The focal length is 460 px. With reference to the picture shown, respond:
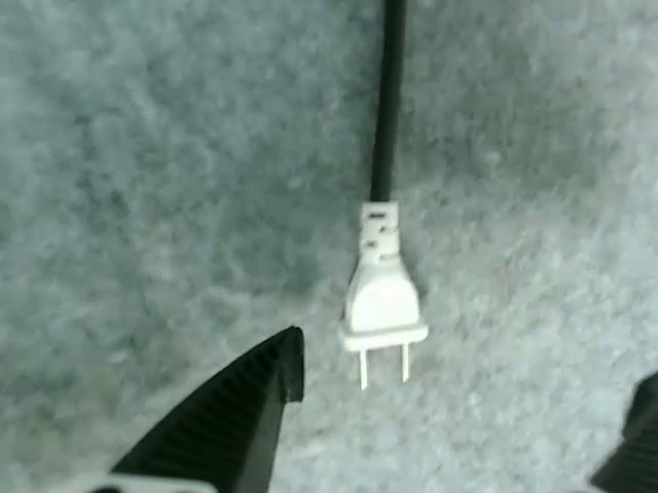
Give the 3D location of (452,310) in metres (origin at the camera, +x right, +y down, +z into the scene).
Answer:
(0.036, 0.020, 0.147)

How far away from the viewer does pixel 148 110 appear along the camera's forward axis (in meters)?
0.113

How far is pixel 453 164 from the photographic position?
0.440 ft

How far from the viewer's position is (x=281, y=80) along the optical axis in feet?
0.386

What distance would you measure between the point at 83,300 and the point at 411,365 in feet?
0.319

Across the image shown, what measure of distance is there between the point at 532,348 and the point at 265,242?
3.86 inches

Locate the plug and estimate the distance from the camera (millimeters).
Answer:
(382, 298), 133 millimeters

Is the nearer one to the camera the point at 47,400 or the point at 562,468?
the point at 47,400

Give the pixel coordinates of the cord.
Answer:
(388,92)

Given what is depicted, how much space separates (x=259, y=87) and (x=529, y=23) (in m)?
0.076

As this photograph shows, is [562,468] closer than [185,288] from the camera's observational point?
No

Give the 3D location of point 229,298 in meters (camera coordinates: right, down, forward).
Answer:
(-0.031, 0.014, 0.129)

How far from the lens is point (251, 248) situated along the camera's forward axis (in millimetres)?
127

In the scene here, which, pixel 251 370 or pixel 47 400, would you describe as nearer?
pixel 251 370

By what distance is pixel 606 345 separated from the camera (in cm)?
16.6

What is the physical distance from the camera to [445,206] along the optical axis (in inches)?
5.40

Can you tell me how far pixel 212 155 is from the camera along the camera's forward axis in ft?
0.389

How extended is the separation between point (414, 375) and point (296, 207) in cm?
6.8

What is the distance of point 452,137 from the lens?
132mm
